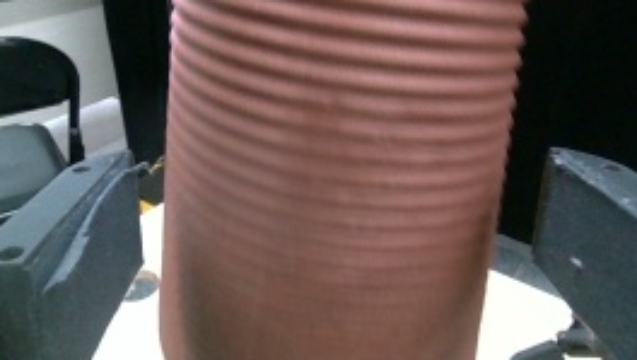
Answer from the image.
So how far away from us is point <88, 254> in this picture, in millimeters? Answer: 76
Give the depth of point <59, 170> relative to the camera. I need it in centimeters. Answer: 113.8
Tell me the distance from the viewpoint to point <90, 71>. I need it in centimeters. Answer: 178.4
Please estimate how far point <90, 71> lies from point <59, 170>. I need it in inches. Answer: 30.5
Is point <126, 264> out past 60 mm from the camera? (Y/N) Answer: Y
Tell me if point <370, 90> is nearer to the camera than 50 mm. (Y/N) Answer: N
